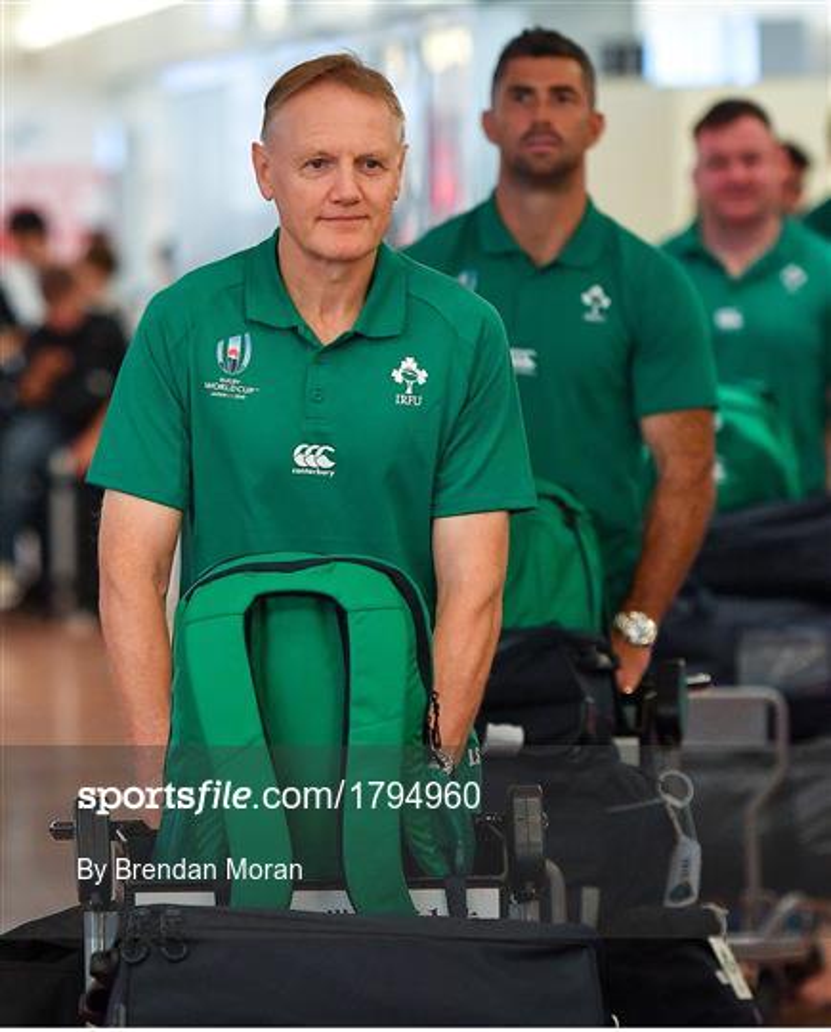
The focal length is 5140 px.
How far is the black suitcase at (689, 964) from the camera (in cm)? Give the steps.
Edge pixels: (600, 980), (746, 980)
Real span ≈ 21.1 cm
Span in the image = 746 - 600 = 146 px
Distance = focal length * real span / span in the image = 5140 * 21.1 / 146 = 742.8 cm
